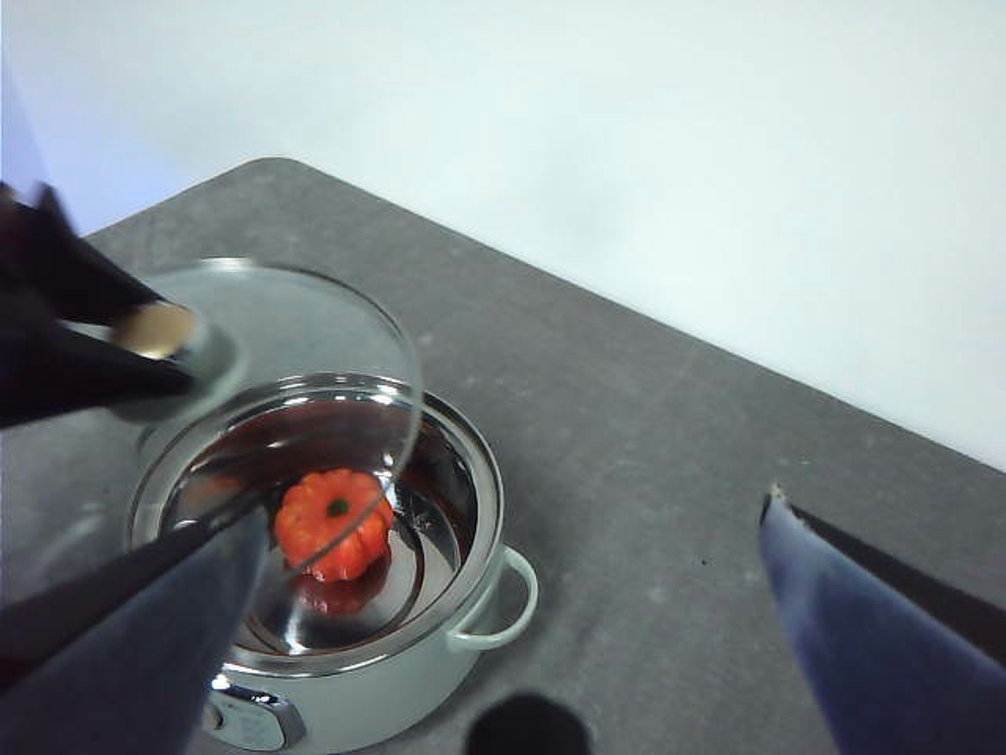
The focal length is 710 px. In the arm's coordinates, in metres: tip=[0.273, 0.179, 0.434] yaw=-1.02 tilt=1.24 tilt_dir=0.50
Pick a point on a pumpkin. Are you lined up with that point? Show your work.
Pumpkin: pixel (334, 524)
Where the gripper would land, going straight down: below the image
Error right in the image ≈ -0.081 m
Error up in the image ≈ 0.222 m
Image right, in the arm's axes = (cos(yaw), sin(yaw)) = (cos(-1.02), sin(-1.02)) = (0.523, -0.852)
Image up, in the arm's axes = (-sin(yaw), cos(yaw)) = (0.852, 0.523)
Move = error right × image right + error up × image up = -0.081 × (0.523, -0.852) + 0.222 × (0.852, 0.523) = (0.147, 0.185) m
New position = tip + move = (0.273, 0.179) + (0.147, 0.185) = (0.420, 0.364) m
Distance to move = √(0.147² + 0.185²) = 0.236 m
Lined up (within 0.02 m)? 0.236 ≥ 0.02, so no
